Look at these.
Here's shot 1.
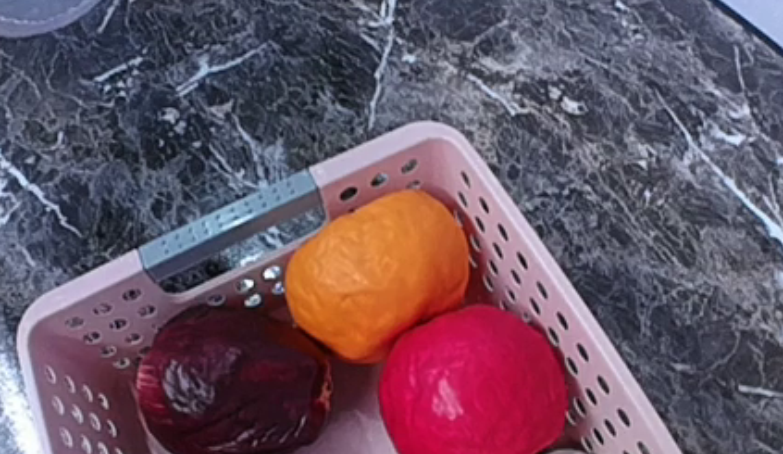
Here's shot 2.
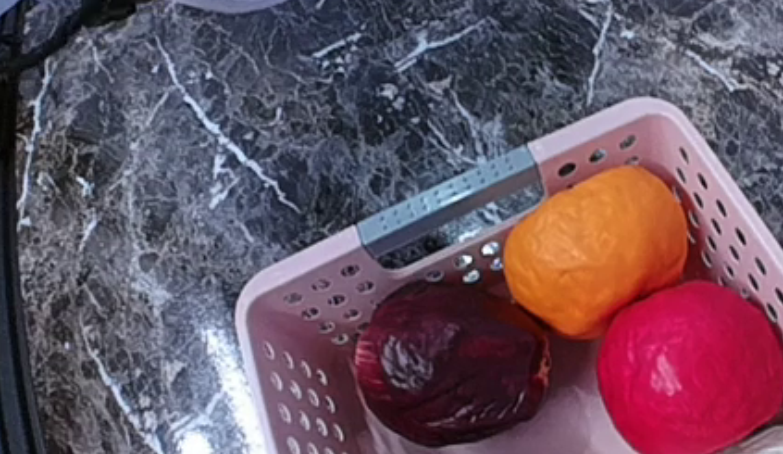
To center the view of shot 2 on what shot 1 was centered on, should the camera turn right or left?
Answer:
right
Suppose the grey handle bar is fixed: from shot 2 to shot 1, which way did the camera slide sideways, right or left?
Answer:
right
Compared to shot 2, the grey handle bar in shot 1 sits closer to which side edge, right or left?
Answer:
left
